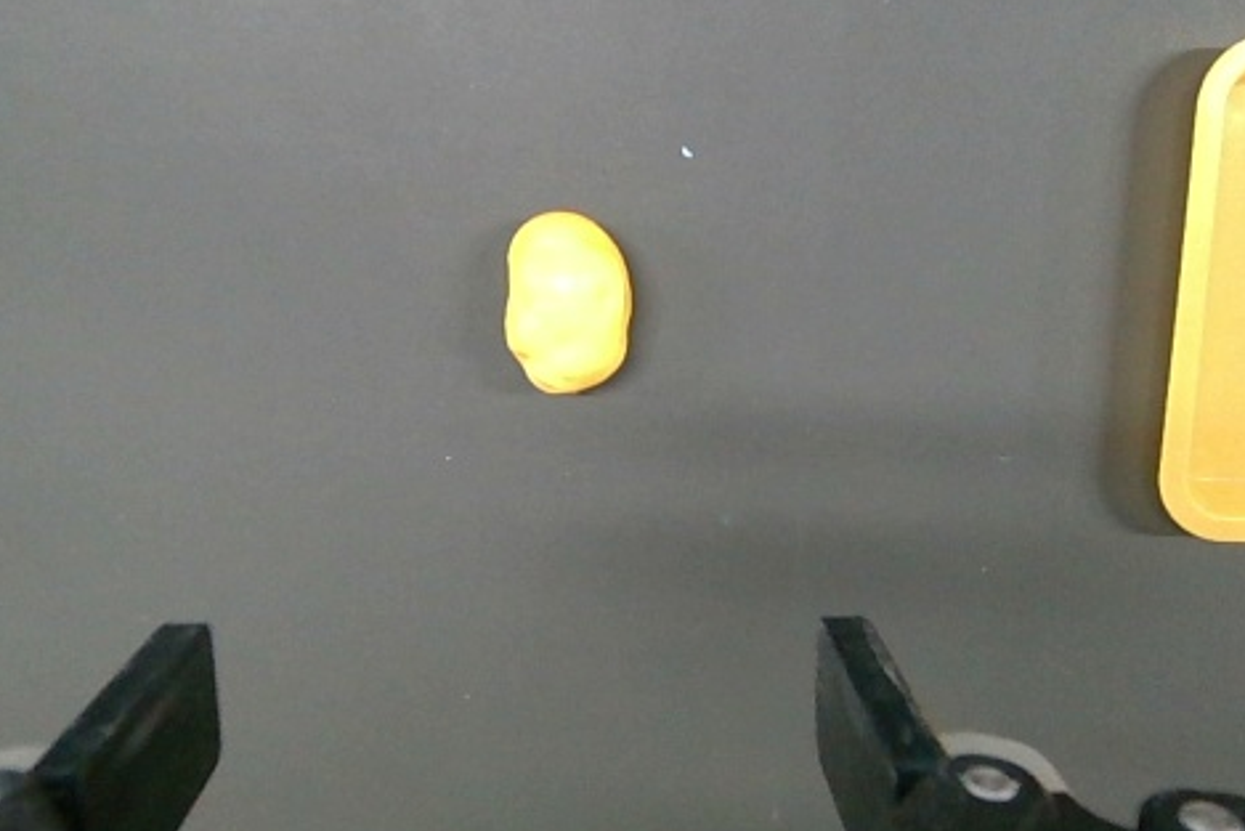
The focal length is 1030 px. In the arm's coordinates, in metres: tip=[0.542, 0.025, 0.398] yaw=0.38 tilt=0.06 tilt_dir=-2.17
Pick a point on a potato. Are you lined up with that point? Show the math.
Potato: at (569, 303)
Spot straight below the gripper: (599, 337)
Offset right in the image ≈ -0.014 m
Offset up in the image ≈ 0.018 m
Image right, in the arm's axes = (cos(yaw), sin(yaw)) = (cos(0.38), sin(0.38)) = (0.929, 0.371)
Image up, in the arm's axes = (-sin(yaw), cos(yaw)) = (-0.371, 0.929)
Move = offset right × image right + offset up × image up = -0.014 × (0.929, 0.371) + 0.018 × (-0.371, 0.929) = (-0.020, 0.012) m
Target = tip + move = (0.542, 0.025) + (-0.020, 0.012) = (0.522, 0.037) m
Length of the move = √((-0.020)² + 0.012²) = 0.023 m
Lined up (within 0.02 m)? 0.023 ≥ 0.02, so no
